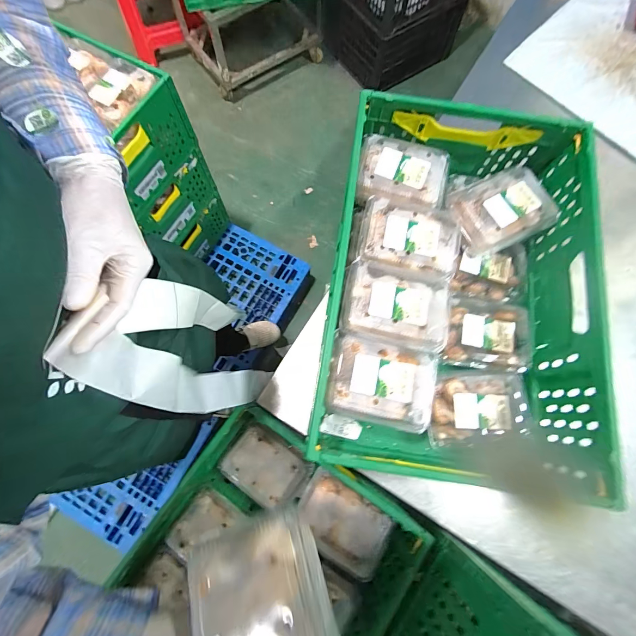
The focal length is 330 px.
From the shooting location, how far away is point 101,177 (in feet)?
0.856

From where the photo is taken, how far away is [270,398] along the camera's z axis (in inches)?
25.25

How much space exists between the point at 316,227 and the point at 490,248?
3.647 feet

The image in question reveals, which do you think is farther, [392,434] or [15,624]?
[392,434]

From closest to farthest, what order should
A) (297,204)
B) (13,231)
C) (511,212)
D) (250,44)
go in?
(13,231)
(511,212)
(297,204)
(250,44)

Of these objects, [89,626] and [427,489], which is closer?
[89,626]

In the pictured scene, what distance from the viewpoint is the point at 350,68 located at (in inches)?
73.28

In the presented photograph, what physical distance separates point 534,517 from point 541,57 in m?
1.150

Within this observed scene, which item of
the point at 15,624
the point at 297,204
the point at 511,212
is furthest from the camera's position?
the point at 297,204

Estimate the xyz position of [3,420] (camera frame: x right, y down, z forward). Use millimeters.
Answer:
(-187, 61, 194)

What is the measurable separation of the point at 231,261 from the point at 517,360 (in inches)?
43.66

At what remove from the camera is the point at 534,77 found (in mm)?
895

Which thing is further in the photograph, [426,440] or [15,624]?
[426,440]

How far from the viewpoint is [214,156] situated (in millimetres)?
1716

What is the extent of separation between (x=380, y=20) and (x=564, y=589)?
2.155 metres

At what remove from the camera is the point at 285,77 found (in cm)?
190.8

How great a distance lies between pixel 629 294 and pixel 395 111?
0.645 m

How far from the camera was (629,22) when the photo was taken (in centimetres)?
97.0

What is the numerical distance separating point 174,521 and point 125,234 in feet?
2.122

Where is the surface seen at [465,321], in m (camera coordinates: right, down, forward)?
(0.272, 0.007, 0.605)

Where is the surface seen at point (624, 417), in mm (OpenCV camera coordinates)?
(610, 199, 652)

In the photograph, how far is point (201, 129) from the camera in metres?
1.760

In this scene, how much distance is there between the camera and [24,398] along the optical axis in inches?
8.32
